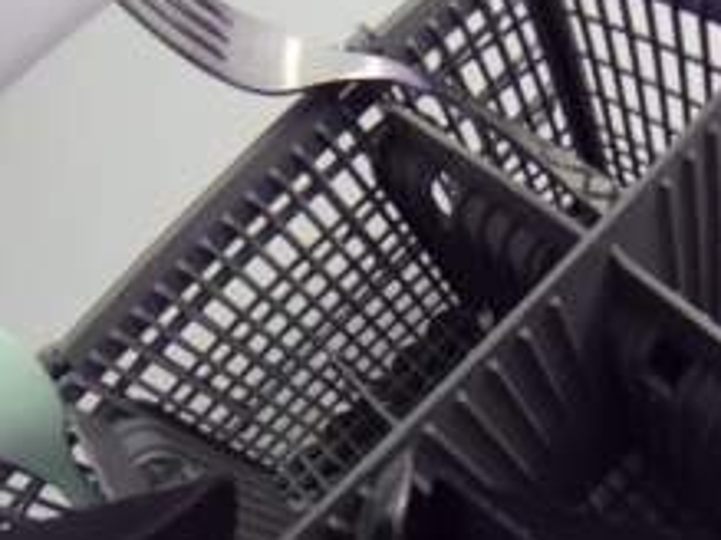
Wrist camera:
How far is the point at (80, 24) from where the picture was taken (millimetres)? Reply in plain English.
In camera coordinates, the point at (80, 24) has a depth of 512 mm.

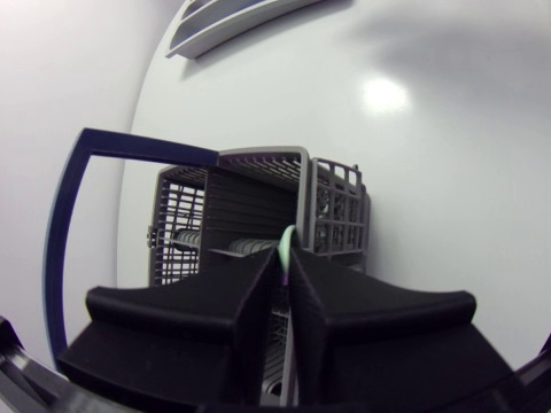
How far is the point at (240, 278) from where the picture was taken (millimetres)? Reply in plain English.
In camera coordinates, the point at (240, 278) has a depth of 69 mm.

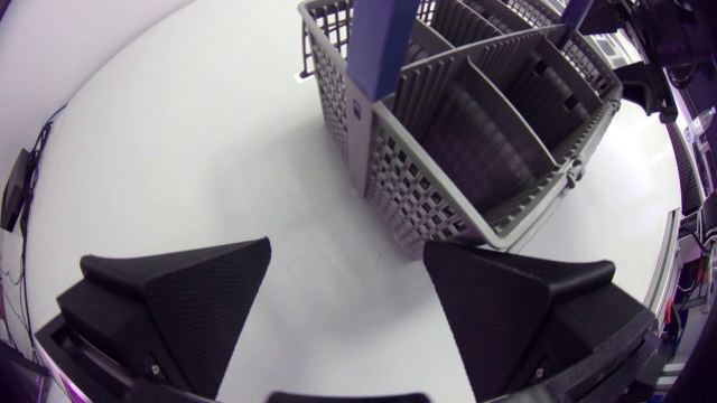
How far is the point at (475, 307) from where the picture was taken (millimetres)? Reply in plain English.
In camera coordinates, the point at (475, 307) has a depth of 65 mm.

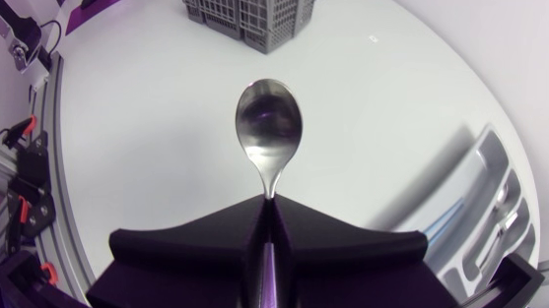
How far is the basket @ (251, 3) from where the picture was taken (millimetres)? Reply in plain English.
In camera coordinates, the basket @ (251, 3) has a depth of 250 mm.

